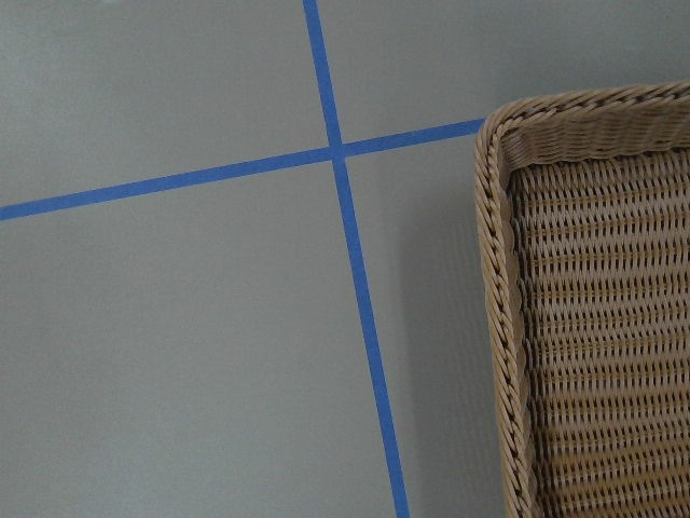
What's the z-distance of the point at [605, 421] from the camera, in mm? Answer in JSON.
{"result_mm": 360}
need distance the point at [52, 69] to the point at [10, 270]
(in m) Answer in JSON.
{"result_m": 0.157}
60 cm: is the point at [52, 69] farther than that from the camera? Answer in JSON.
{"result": false}
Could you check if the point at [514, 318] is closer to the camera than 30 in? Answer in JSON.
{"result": true}
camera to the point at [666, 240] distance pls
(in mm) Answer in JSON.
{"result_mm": 357}
